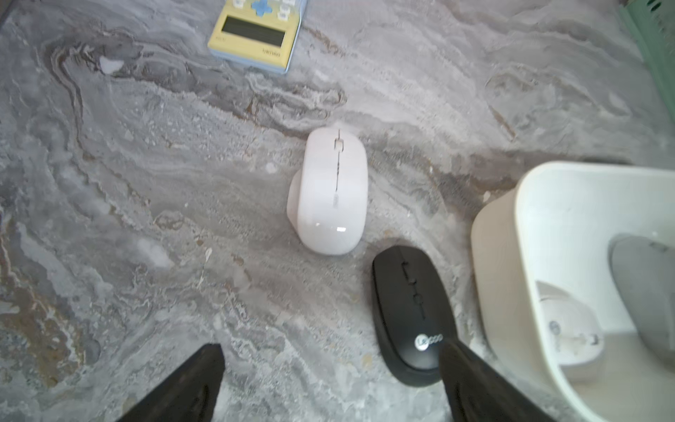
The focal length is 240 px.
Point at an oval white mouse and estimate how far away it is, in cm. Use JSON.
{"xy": [332, 190], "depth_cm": 18.6}
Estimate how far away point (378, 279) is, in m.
0.184
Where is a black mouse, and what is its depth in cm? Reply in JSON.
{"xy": [412, 314], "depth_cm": 17.1}
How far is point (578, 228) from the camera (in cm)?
23.6
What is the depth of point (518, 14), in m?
0.319
